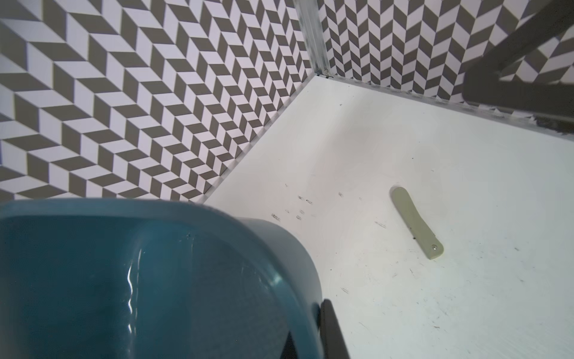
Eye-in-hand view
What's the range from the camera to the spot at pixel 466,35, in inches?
12.6
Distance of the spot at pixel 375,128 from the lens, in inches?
14.1
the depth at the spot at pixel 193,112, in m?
0.362
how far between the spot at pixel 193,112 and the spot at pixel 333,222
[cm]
30.6
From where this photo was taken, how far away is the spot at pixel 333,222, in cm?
30.6
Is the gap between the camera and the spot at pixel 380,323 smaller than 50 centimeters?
yes
